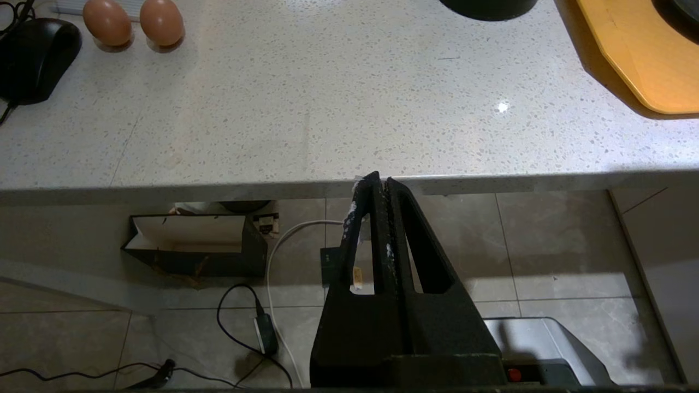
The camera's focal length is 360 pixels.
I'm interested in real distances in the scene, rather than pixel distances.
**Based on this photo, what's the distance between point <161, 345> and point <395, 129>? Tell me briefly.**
Going straight from point <161, 345> to point <395, 129> covers 1102 mm.

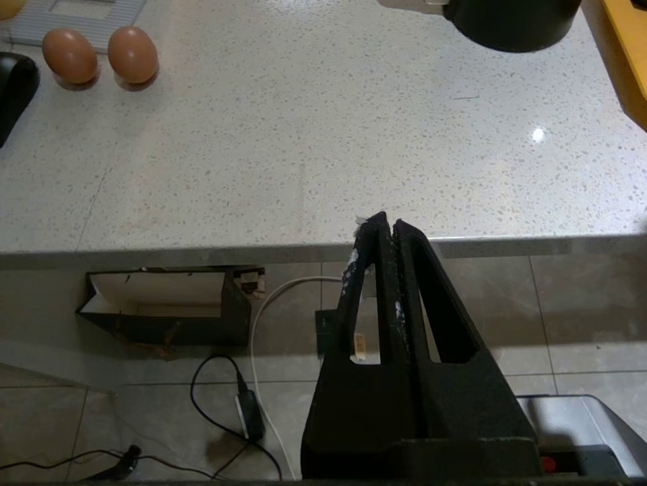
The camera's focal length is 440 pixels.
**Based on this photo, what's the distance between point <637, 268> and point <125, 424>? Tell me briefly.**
Going straight from point <637, 268> to point <125, 424> covers 1485 mm.

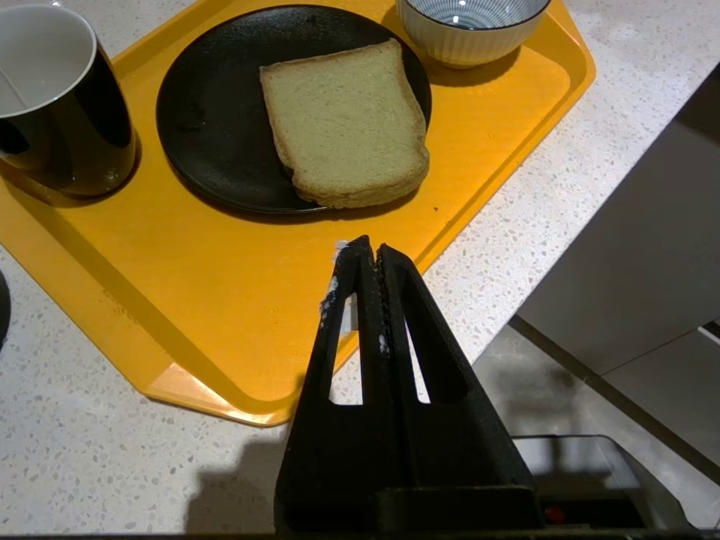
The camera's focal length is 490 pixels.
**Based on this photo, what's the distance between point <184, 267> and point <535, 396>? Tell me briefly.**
Going straight from point <184, 267> to point <535, 396> covers 1034 mm.

